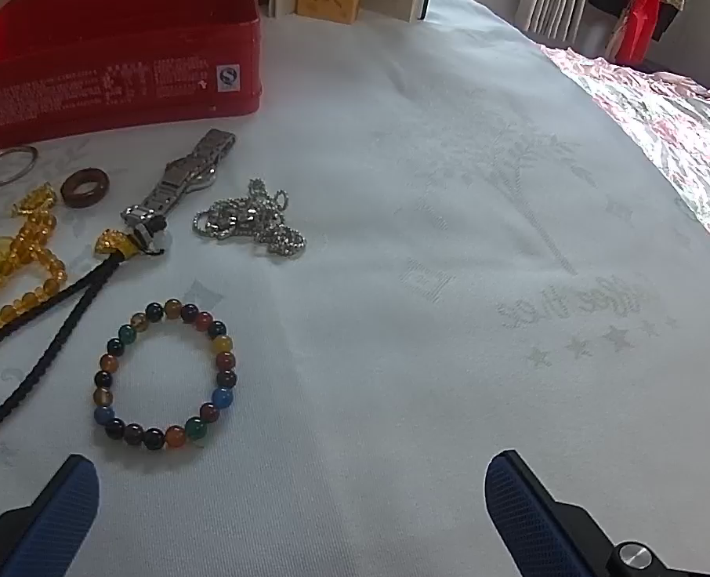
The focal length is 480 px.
The real-world distance between point (55,573) and point (323,502) is approximately 99mm.
The real-world distance between point (324,2) and point (233,524) is approximately 516mm.
The real-world distance between point (121,206) and point (345,201) is approximately 123mm.
The depth of point (121,206) is 238mm.
Checking point (233,524) against point (345,201), the one with less depth is point (233,524).
Taking point (228,165) as the reference, point (324,2) is farther away by 200mm.
